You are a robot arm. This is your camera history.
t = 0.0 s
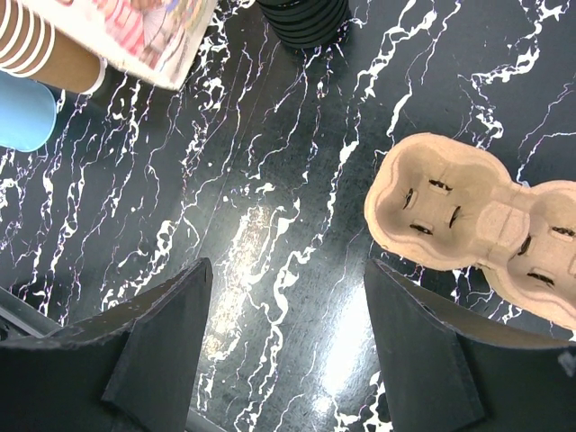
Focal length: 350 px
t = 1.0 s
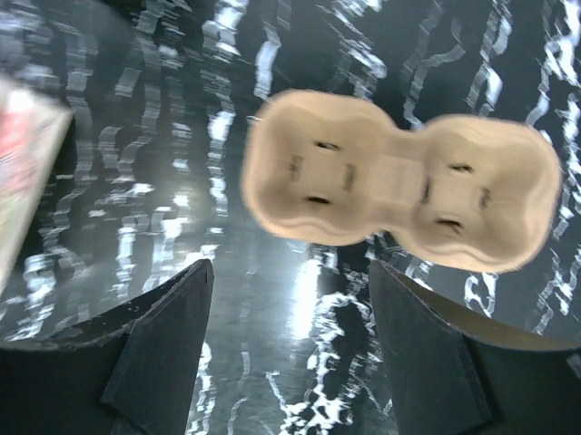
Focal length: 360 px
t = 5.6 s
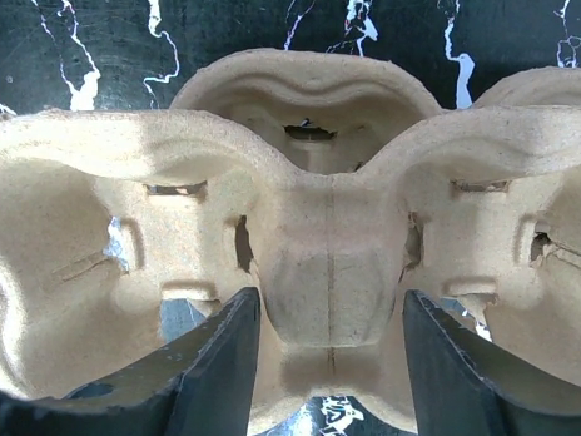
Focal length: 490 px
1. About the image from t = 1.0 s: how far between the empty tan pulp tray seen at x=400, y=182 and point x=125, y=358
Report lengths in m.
0.212 metres
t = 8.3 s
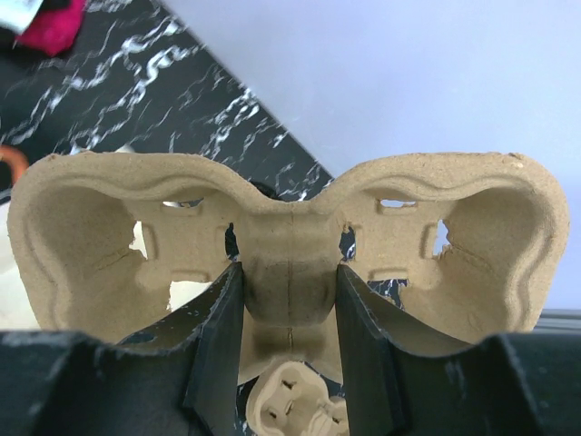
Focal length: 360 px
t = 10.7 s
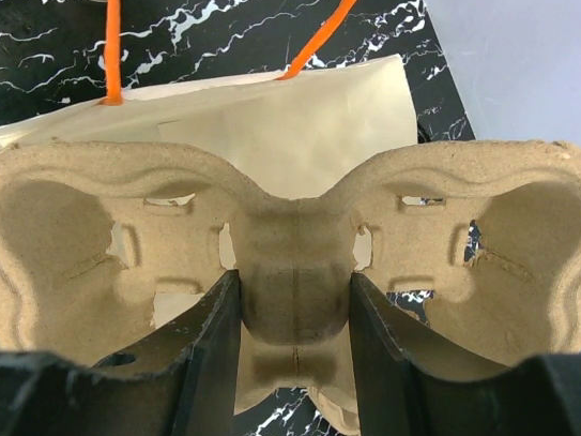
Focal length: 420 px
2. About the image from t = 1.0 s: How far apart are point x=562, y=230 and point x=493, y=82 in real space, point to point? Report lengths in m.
0.144 metres
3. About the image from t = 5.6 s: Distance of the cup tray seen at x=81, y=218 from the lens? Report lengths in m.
0.164 metres
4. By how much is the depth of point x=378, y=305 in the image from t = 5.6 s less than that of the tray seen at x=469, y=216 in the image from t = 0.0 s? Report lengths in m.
0.168 metres
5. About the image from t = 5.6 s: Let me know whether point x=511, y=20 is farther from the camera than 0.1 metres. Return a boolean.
True
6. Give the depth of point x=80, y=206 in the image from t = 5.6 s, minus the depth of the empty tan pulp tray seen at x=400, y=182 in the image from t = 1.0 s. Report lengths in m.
-0.083 metres
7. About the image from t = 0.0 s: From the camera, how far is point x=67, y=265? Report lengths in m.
0.497 metres
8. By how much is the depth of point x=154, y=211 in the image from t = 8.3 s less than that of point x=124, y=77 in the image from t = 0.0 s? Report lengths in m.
0.319 metres
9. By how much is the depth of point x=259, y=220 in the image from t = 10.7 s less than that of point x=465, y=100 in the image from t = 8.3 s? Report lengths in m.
0.305 metres
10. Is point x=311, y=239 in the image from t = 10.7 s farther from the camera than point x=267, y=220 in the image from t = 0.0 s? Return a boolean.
False
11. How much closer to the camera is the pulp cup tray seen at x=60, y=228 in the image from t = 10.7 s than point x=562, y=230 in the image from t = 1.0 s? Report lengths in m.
0.160 metres
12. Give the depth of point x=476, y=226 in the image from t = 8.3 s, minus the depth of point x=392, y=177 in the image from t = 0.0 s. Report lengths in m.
-0.145 metres
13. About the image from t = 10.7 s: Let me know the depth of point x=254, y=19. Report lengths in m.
0.451 metres
